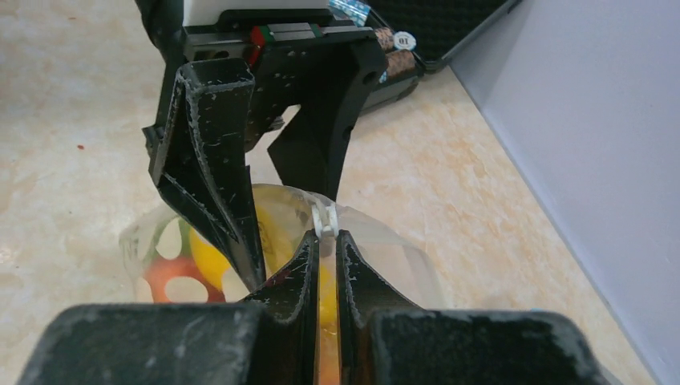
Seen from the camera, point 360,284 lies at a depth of 0.090 meters.
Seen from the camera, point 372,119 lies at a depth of 0.541 meters.
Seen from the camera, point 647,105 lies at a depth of 0.439 meters.
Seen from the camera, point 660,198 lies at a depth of 0.447 meters.
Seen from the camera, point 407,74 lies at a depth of 0.535 meters.
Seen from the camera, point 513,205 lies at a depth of 0.545 meters.
